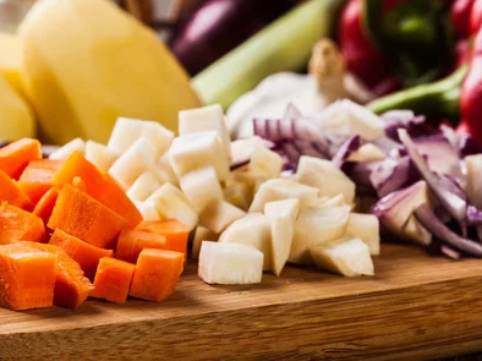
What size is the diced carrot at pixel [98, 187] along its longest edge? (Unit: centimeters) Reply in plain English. The longest side of the diced carrot at pixel [98, 187] is approximately 3.0 cm.
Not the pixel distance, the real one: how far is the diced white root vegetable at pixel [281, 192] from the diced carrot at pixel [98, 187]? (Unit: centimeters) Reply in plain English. Straight-line distance, the diced white root vegetable at pixel [281, 192] to the diced carrot at pixel [98, 187]: 6.2 cm.
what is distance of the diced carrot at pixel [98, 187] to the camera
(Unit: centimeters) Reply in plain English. Seen from the camera, the diced carrot at pixel [98, 187] lies at a depth of 51.4 cm.
